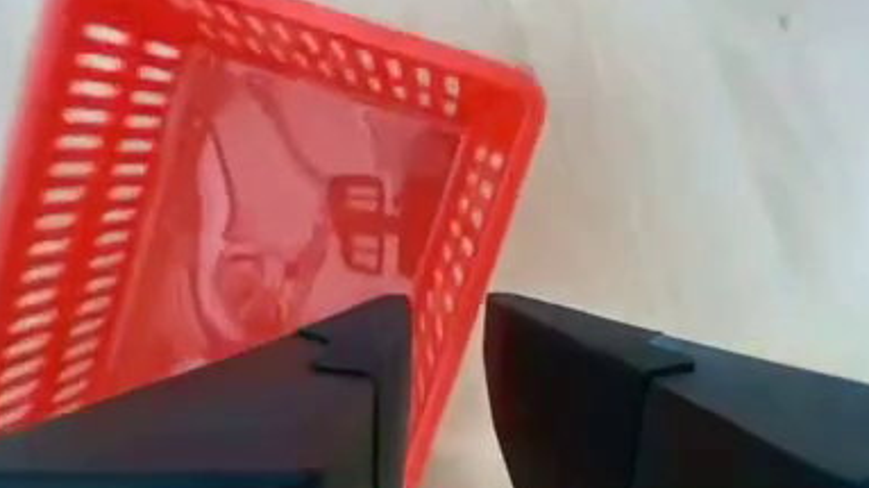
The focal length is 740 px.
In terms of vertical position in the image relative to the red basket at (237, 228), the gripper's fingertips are further down.
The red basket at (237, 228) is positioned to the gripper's left.
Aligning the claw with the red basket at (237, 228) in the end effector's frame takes 5.3 cm to the left and 2.5 cm down.
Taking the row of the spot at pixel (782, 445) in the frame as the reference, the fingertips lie above it.
